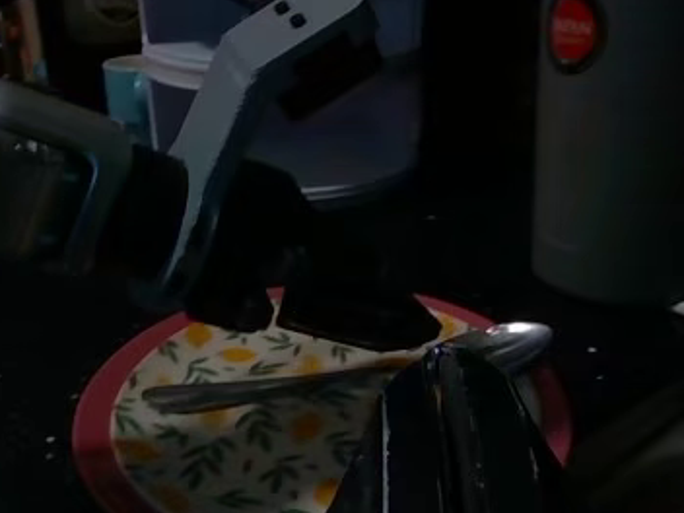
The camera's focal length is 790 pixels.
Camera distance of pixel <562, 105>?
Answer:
It's 0.448 metres away.
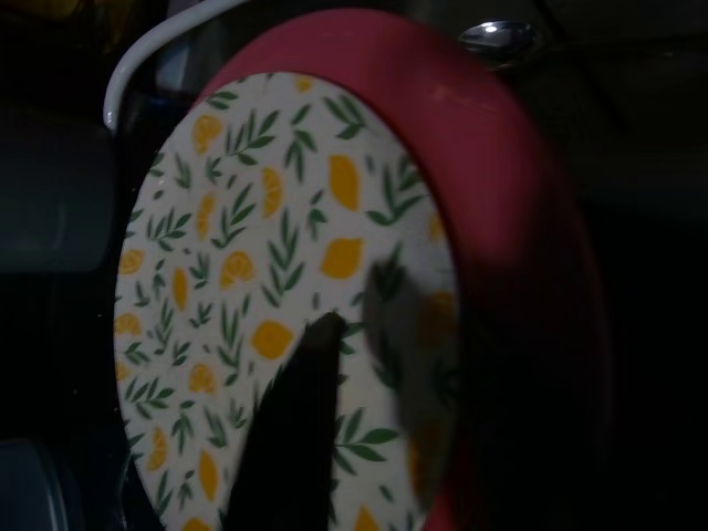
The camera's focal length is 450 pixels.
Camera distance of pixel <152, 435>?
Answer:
It's 0.207 metres away.
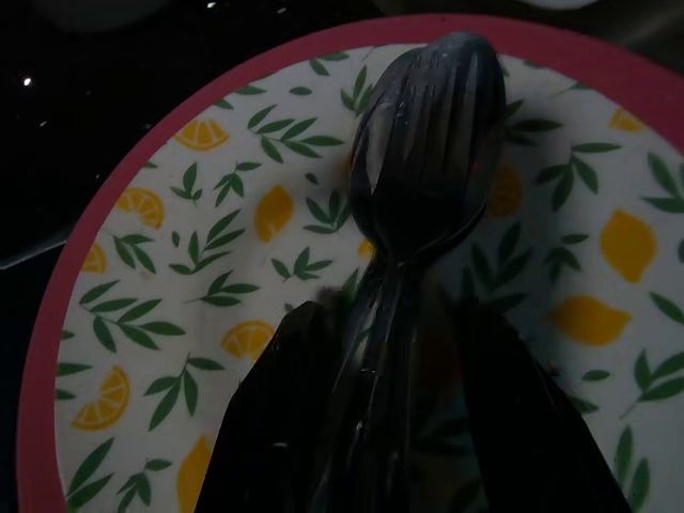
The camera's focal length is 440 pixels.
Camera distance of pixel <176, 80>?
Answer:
It's 0.197 metres away.
